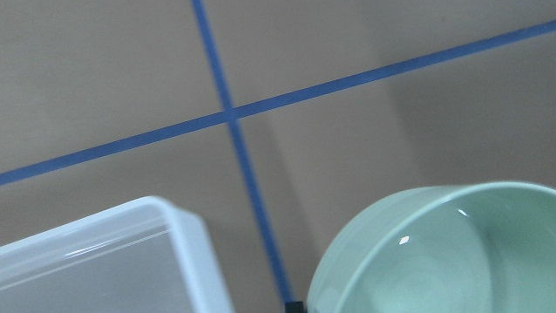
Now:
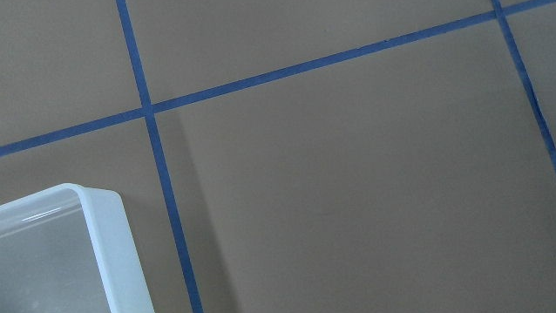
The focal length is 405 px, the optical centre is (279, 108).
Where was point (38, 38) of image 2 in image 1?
[3, 21]
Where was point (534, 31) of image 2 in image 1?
out of view
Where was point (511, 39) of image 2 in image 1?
out of view
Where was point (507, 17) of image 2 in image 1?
out of view
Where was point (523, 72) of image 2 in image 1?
out of view
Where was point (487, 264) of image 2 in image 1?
out of view
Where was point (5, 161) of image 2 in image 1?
out of view
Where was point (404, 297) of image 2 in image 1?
out of view
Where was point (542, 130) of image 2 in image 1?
out of view
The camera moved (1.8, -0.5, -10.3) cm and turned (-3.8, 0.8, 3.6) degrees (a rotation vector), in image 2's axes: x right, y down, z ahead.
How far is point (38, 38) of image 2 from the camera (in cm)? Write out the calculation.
Same point in image 1: (3, 21)
Lens distortion: small
Corrected for the turn = (3, 21) rotated by (3.8, -0.8, -3.6) degrees = (-16, 10)
Shift in x = -16 - 38 = -54 px
Pixels from centre = -16 - 279 = -295 px
Depth = (focal length * move right - pixels from centre * move ahead) / shift = (405 * 1.8 - (-295) * (-10.3)) / (-54) = (729 - 3038.5) / (-54) = -2309.5 / (-54) = 42.8 cm
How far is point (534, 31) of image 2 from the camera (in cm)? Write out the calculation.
Same point in image 1: out of view, so can't triangulate
Depth by eye ≈ 44.7 cm
